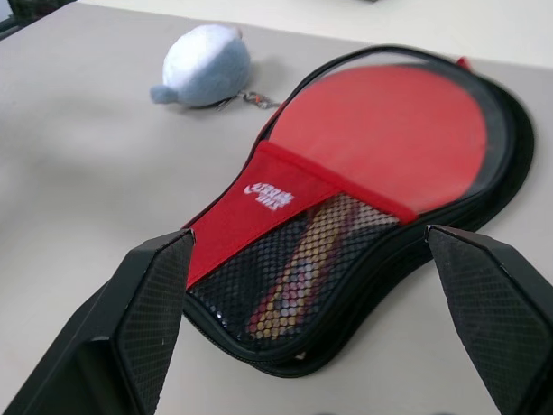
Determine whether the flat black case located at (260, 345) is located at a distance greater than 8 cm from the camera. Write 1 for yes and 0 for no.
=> 1
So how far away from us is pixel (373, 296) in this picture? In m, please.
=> Approximately 0.199 m.
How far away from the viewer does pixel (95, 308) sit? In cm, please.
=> Roughly 6.4 cm from the viewpoint.
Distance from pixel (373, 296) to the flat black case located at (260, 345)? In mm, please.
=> Best guess: 68 mm.
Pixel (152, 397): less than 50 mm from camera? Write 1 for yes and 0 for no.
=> 0
